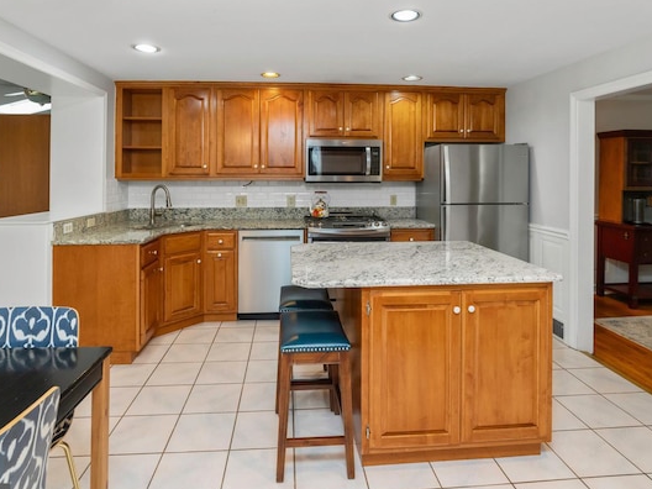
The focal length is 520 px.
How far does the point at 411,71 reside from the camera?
4162mm

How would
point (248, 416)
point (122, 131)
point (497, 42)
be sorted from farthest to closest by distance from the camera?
point (122, 131) > point (497, 42) > point (248, 416)

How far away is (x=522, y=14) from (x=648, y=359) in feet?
8.29

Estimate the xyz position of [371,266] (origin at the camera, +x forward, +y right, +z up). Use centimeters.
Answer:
(235, 20, -10)

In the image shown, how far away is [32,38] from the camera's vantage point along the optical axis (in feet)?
10.2

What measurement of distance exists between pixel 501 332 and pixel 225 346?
2.34 m

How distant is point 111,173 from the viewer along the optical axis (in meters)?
4.47

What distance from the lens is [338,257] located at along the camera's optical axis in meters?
2.64

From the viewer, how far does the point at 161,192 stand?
16.4 ft

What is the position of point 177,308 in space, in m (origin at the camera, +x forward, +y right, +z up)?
(4.31, -1.24, -0.53)

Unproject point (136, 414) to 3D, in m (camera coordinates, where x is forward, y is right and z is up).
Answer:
(2.76, -1.02, -0.91)

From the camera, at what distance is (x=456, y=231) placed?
14.6ft

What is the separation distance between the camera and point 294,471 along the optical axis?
221 centimetres

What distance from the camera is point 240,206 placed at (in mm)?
5094

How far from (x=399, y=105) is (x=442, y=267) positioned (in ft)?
9.30

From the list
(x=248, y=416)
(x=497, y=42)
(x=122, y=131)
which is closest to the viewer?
(x=248, y=416)

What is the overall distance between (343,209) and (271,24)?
244cm

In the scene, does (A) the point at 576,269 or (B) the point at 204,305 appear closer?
(A) the point at 576,269

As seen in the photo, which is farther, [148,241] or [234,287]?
[234,287]

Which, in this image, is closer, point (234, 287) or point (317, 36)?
point (317, 36)

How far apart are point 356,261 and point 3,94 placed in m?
4.79

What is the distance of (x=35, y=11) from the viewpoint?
2.72m

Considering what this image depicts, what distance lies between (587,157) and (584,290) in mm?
978
